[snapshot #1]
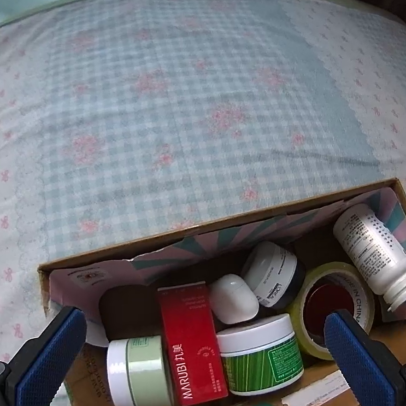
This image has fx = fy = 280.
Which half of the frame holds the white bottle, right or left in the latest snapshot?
right

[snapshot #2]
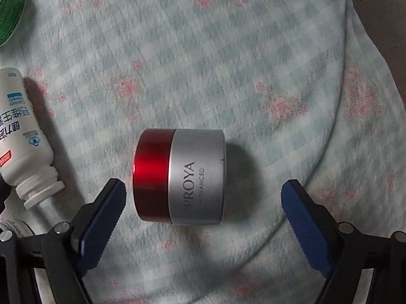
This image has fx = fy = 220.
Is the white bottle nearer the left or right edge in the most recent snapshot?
left

